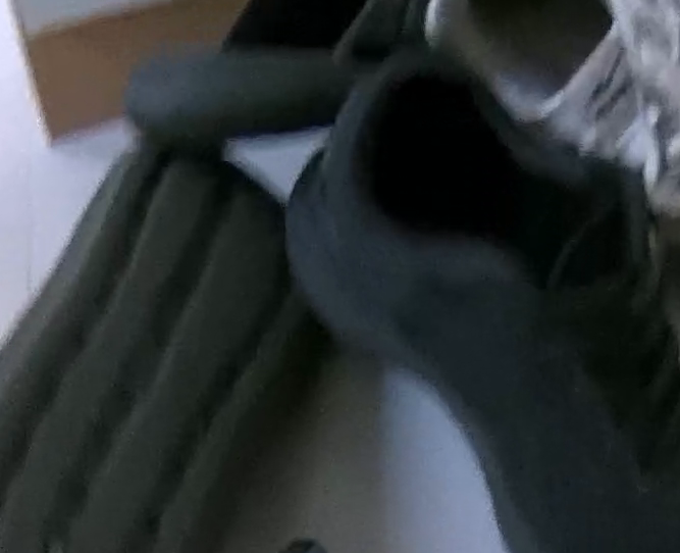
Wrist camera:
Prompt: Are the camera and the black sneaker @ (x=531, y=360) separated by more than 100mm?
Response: Yes.

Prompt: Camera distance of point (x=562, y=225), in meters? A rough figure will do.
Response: Its depth is about 0.28m.

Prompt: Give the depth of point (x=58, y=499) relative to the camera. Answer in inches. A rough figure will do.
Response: Point (x=58, y=499) sits about 8in away.

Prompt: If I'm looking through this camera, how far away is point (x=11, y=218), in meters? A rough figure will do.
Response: About 0.46m.

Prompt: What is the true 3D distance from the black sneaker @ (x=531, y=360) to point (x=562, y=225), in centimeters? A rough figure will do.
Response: ~7cm

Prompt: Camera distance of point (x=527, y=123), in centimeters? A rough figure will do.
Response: About 32cm.

